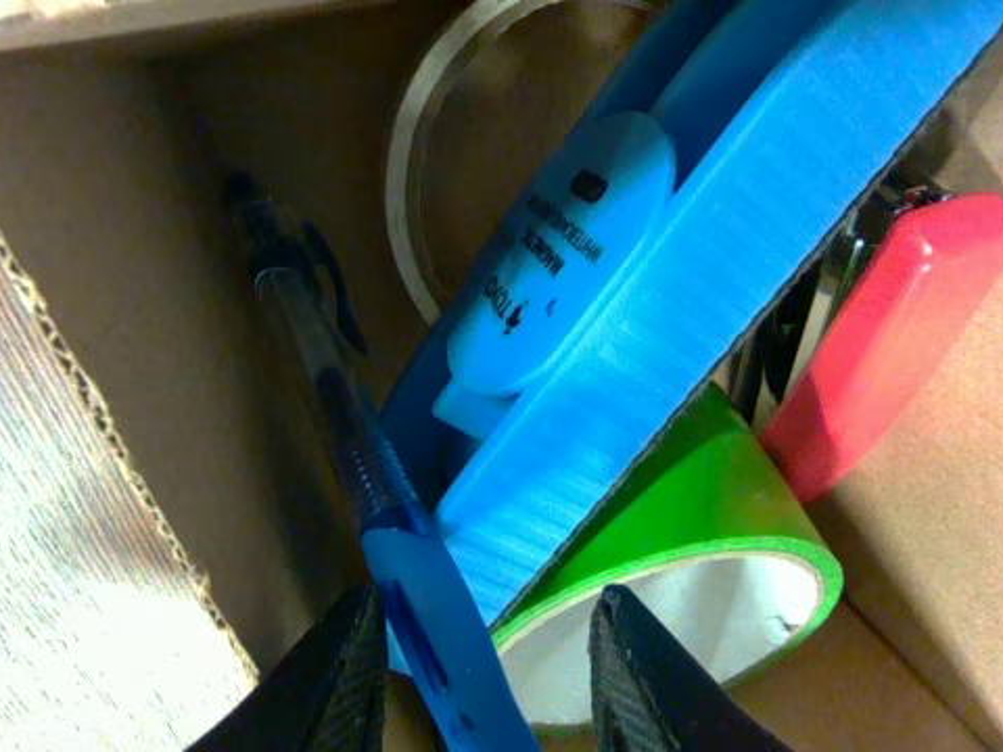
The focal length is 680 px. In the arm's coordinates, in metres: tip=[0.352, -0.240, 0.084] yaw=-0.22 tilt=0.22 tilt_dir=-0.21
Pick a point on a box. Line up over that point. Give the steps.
Box: pixel (86, 103)
Where the gripper would land: (492, 617)
Offset right in the picture ~ -0.046 m
Offset up in the picture ~ 0.065 m
Picture right, in the arm's axes = (cos(yaw), sin(yaw)) = (cos(-0.22), sin(-0.22)) = (0.976, -0.218)
Picture up, in the arm's axes = (-sin(yaw), cos(yaw)) = (0.218, 0.976)
Move = offset right * picture right + offset up * picture up = -0.046 * (0.976, -0.218) + 0.065 * (0.218, 0.976) = (-0.031, 0.073) m
Target = tip + move = (0.352, -0.240) + (-0.031, 0.073) = (0.321, -0.167) m
Length of the move = sqrt((-0.031)**2 + 0.073**2) = 0.079 m
Lined up before the move (within 0.02 m)? 0.079 >= 0.02, so no
